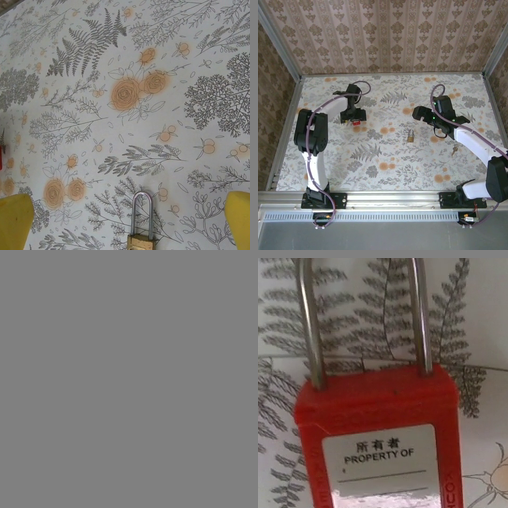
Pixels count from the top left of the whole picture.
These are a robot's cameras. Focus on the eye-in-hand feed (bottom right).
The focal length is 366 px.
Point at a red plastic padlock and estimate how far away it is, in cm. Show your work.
Location: (382, 457)
Edges: (304, 386), (444, 370)
Span in pixels = √((444 − 304)² + (386 − 370)²) = 141 px
Actual span ≈ 3.7 cm
Depth = focal length × actual span ÷ span in pixels = 366 × 3.7 ÷ 141 = 9.6 cm
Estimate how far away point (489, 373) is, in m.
0.103
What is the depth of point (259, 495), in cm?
11.3
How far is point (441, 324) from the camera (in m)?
0.100
